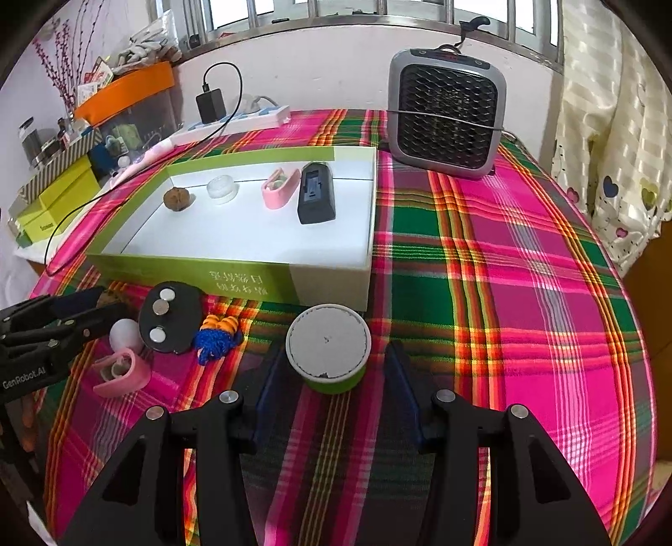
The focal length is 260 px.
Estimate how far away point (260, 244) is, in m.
0.183
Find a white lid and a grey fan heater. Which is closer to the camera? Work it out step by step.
White lid: pixel (327, 348), depth ≈ 9.8 cm
Grey fan heater: pixel (444, 122), depth ≈ 19.3 cm
Compare the depths: 9.8 < 19.3
Answer: white lid
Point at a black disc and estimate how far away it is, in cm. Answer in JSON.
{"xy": [172, 317], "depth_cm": 12.8}
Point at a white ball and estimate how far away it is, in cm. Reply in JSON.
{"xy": [125, 332], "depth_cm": 11.9}
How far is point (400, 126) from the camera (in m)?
0.214
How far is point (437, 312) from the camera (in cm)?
13.9
